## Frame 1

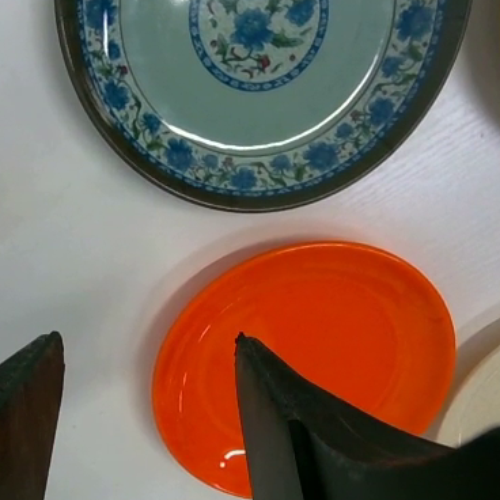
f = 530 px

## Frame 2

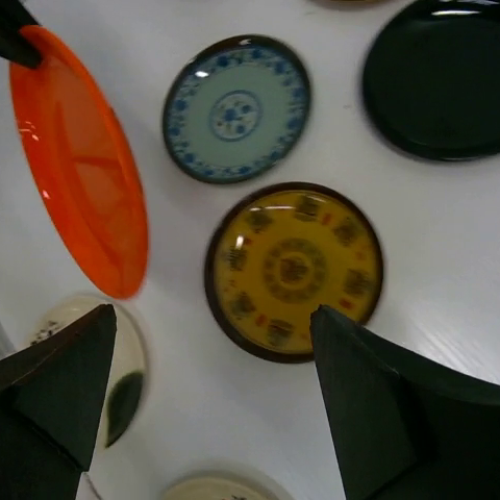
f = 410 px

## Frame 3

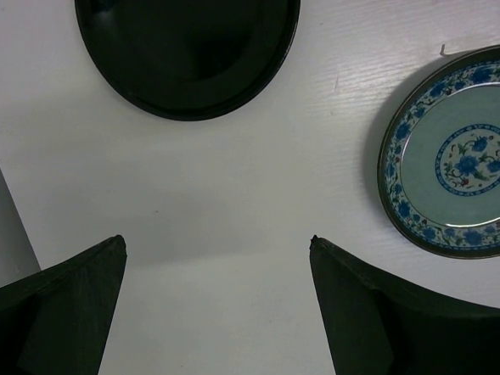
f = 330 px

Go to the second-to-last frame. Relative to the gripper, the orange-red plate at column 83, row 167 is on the left.
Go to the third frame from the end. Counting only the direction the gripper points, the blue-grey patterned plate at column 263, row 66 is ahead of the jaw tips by 11.7 cm.
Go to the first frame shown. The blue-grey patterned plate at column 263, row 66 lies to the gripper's right.
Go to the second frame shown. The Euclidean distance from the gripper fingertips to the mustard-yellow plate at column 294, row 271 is 20.9 cm.
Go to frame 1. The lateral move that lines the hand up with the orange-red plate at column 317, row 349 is 8.0 cm right.
